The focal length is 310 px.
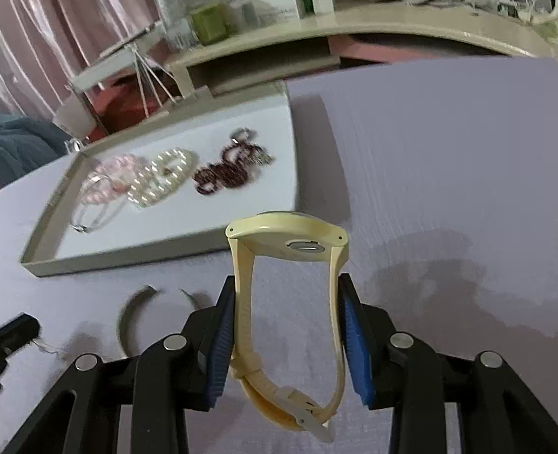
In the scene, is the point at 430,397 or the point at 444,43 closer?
the point at 430,397

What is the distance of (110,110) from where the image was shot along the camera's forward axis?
0.67 meters

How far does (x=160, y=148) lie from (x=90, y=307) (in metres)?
0.20

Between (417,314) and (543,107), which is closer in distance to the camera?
(417,314)

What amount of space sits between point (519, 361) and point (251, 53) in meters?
0.79

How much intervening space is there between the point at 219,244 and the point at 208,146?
14.1cm

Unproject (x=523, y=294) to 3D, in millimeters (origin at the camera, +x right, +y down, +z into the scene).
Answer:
(140, 42, 132)

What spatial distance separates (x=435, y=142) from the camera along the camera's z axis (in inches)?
8.81

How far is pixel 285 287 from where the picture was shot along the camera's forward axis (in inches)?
7.22

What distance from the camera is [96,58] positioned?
0.83 m

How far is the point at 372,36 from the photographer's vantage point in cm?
54.5

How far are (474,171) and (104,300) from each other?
1.006 feet

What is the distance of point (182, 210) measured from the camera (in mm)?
252

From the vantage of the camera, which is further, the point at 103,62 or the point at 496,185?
the point at 103,62

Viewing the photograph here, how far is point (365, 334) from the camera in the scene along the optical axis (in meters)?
0.08

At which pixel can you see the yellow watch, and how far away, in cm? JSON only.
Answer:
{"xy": [290, 277], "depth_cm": 18.7}

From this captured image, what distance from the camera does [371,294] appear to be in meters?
0.17

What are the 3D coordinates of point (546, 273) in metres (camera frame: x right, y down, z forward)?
(0.163, 0.032, 0.132)
